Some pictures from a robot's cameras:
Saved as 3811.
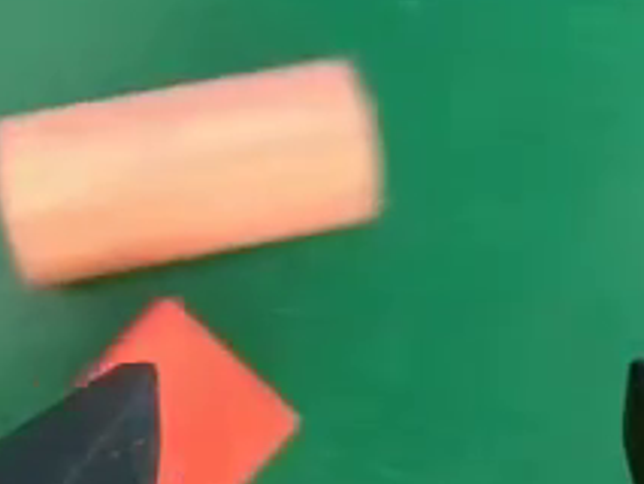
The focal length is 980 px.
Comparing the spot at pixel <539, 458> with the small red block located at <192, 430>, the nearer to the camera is the small red block located at <192, 430>.
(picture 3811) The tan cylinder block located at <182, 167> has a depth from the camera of 16.6 cm.
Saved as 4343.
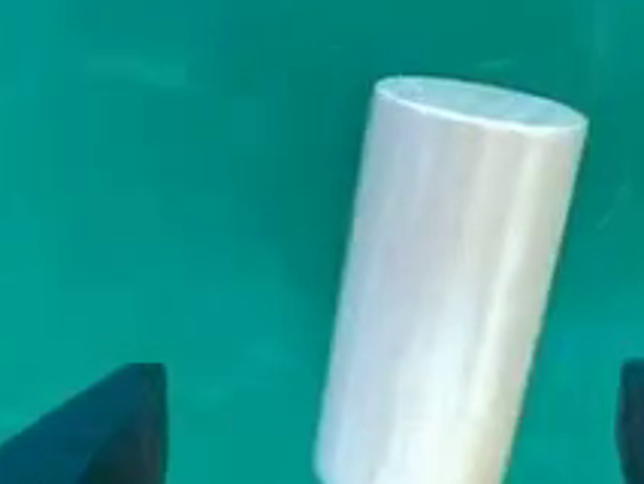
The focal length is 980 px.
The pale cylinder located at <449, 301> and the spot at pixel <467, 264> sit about 0.6 cm from each other.
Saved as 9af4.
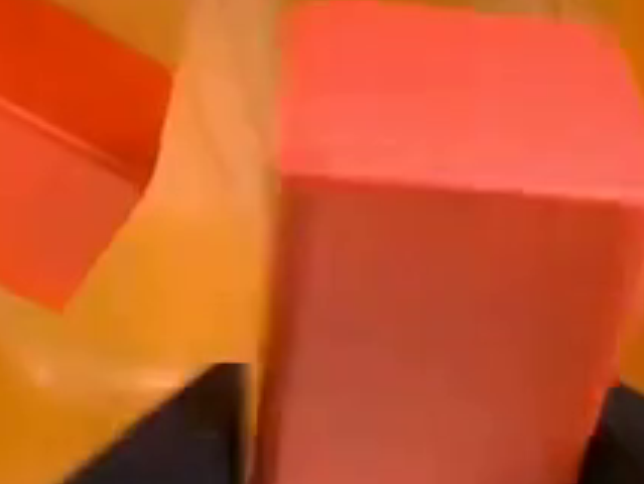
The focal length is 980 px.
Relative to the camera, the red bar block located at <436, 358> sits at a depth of 8.0 cm.
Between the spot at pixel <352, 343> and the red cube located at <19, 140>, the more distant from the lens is the red cube located at <19, 140>.
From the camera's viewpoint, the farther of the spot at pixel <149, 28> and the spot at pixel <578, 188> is the spot at pixel <149, 28>.
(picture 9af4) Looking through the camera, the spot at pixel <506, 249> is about 7.4 cm away.
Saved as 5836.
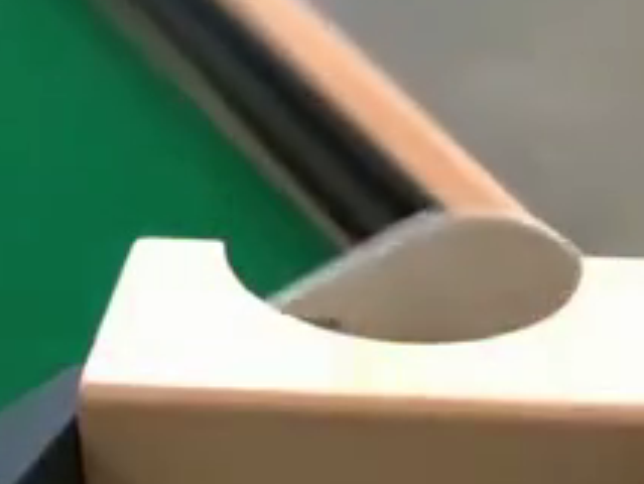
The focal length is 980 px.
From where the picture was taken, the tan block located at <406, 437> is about 9.2 cm away.
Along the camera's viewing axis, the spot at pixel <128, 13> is 32.0 cm out.
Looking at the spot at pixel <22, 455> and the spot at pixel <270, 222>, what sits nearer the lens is the spot at pixel <22, 455>.
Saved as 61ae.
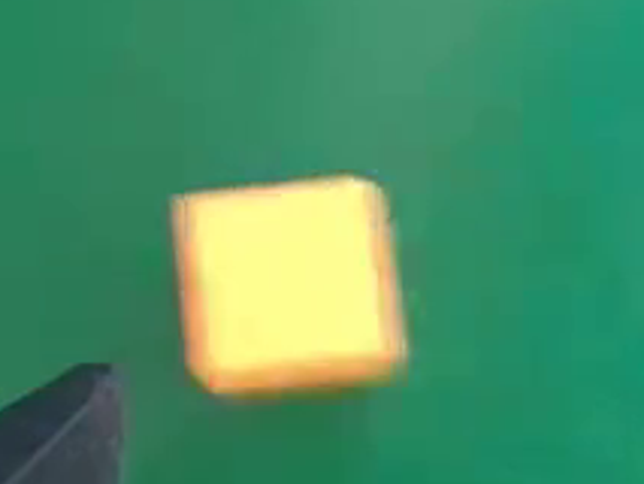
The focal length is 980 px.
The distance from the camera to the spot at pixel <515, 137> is 19.2 cm.
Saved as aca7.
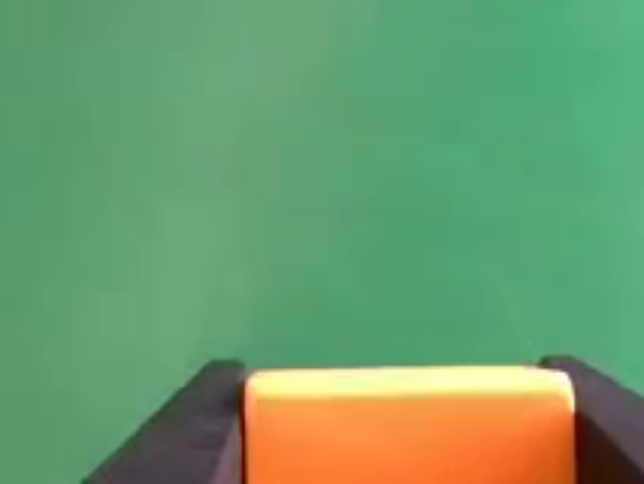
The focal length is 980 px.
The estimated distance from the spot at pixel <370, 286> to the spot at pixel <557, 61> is 7.2 cm.
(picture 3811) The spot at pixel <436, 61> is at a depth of 20.0 cm.
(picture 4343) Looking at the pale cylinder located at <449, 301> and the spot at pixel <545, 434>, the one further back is the spot at pixel <545, 434>.
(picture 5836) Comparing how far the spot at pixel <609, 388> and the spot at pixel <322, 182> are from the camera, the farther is the spot at pixel <322, 182>.
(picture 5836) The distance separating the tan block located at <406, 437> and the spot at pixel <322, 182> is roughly 18.9 cm.
